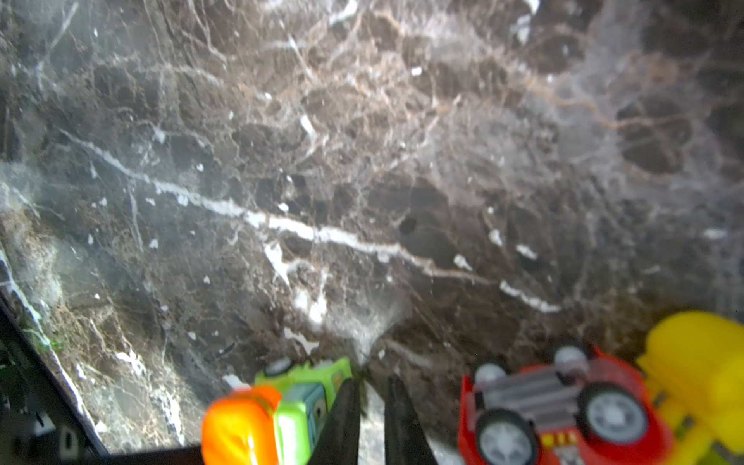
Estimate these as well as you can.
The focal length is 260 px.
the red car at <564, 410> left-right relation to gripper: right
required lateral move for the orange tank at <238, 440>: left
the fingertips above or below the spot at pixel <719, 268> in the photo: below
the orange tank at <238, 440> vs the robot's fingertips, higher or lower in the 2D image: lower
